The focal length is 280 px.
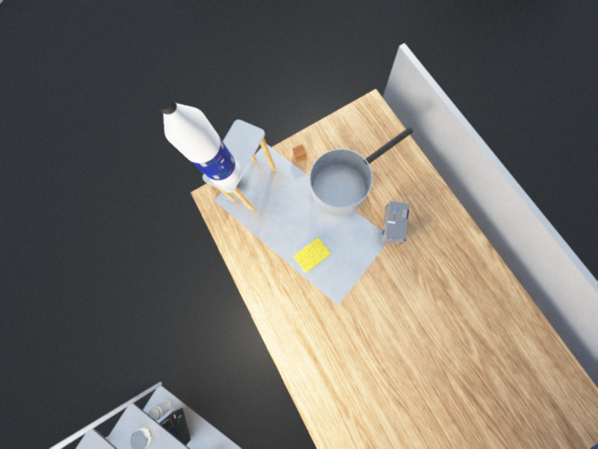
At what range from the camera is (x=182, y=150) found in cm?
57.8

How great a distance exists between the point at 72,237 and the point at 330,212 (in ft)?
5.951

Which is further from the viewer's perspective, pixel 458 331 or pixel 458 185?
pixel 458 185

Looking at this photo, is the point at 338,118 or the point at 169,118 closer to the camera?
the point at 169,118

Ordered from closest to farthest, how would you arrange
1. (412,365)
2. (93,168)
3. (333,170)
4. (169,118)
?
(169,118) < (412,365) < (333,170) < (93,168)

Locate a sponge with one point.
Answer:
[312, 254]

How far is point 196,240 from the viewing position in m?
1.755

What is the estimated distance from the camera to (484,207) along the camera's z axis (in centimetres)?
96.2

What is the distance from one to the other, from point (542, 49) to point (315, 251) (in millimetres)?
2155

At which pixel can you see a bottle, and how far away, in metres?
[198,141], 0.561 metres

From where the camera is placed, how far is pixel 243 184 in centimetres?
103.9

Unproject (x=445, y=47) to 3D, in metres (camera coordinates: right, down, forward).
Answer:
(0.983, -1.189, 1.891)

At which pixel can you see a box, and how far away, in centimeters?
(395,222), 89.1 centimeters

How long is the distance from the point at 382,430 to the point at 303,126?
64.49 inches

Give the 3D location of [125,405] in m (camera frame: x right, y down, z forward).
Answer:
(-0.805, 0.839, 1.307)

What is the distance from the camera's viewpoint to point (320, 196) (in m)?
1.001

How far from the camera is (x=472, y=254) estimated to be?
92.4 centimetres

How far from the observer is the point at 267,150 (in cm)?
88.5

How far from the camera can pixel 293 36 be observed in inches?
79.08

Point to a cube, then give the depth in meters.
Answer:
[300, 153], 1.003 meters

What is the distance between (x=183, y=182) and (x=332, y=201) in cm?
123.6
